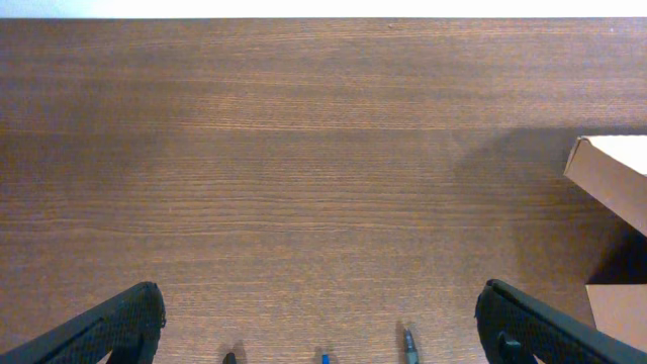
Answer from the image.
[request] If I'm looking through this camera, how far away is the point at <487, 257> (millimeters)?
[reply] 305 mm.
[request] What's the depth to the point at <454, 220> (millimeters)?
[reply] 315 mm.
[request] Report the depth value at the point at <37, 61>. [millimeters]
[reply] 362 mm.
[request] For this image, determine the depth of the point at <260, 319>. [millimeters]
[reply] 284 mm.
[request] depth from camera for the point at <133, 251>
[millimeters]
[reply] 300 mm.
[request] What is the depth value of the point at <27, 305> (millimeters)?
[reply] 283 mm.
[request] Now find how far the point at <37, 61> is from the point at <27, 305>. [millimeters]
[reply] 263 mm.
